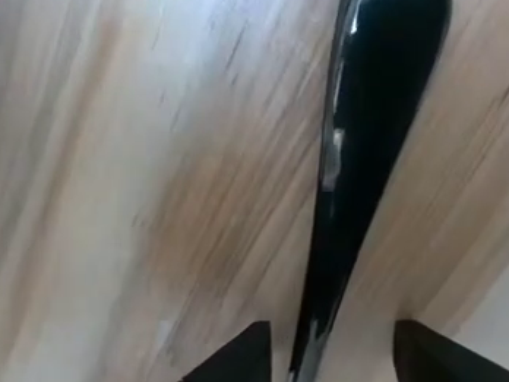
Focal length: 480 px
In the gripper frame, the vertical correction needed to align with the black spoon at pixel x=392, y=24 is 66 mm up.
